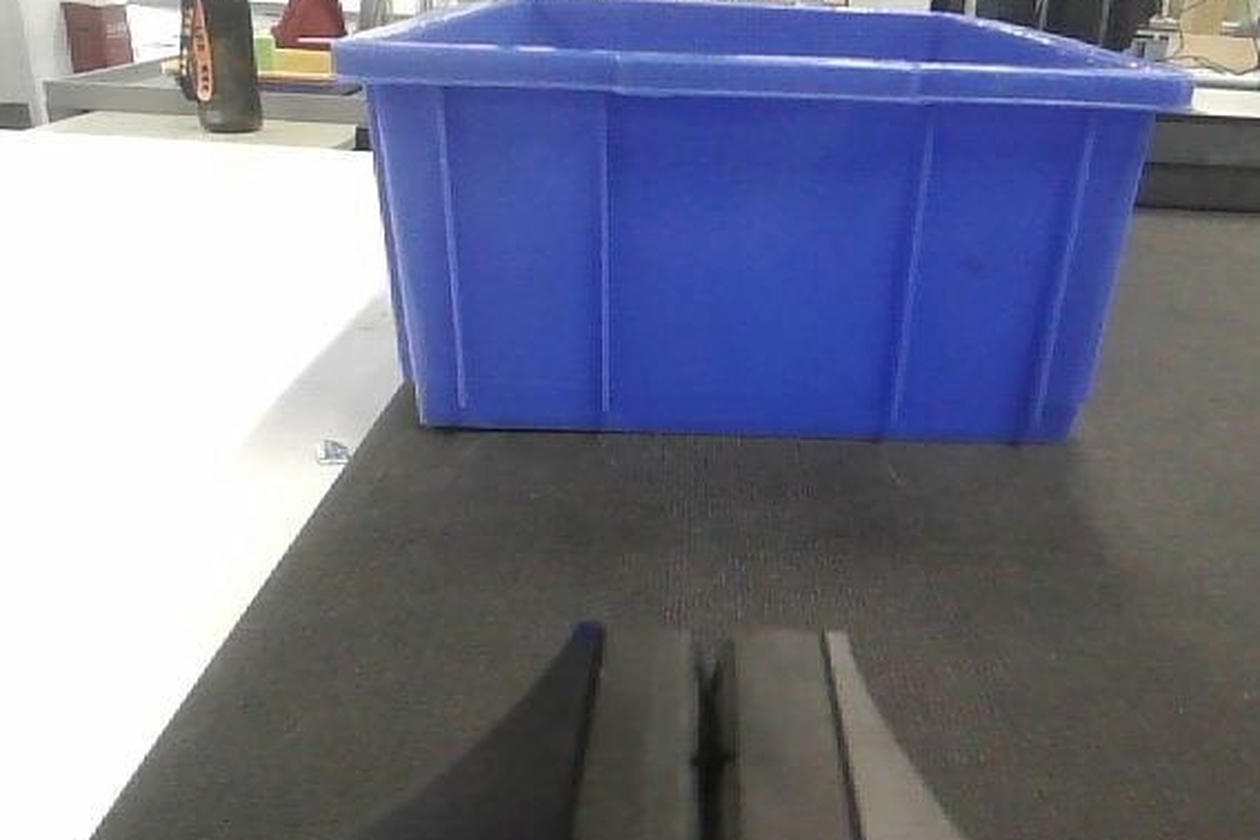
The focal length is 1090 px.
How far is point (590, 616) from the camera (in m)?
0.37
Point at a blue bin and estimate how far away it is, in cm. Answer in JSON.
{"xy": [767, 232], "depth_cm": 46.6}
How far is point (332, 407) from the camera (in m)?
0.60
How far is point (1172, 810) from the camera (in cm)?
29.7
